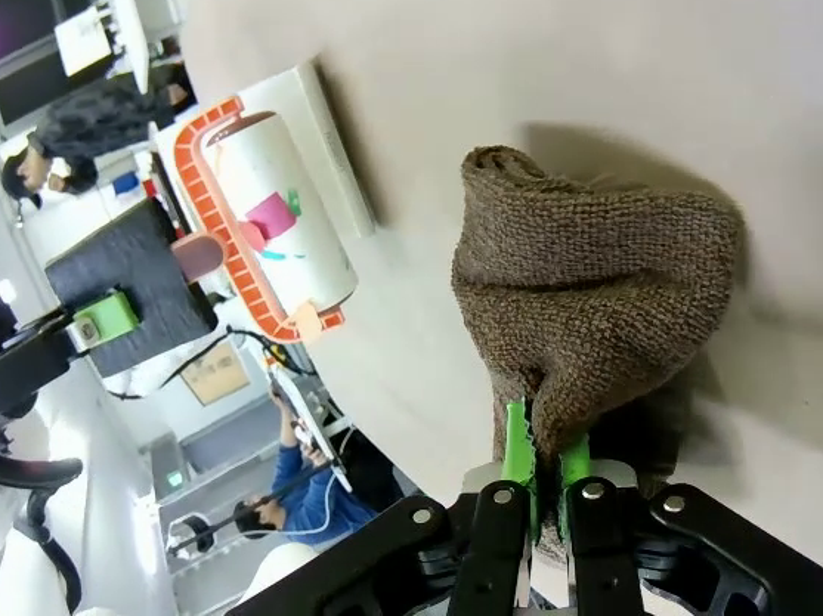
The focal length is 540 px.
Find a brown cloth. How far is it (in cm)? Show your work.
Location: (590, 290)
Opposite edges: (550, 464), (605, 189)
Apparent size = √((605 - 550)² + (464 - 189)²) = 280 px
Physical size ≈ 6.3 cm
Depth = focal length · physical size / apparent size = 540 · 6.3 / 280 = 12.2 cm
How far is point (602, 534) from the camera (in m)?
0.081
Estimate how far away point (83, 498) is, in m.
3.025
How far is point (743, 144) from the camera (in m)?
0.105
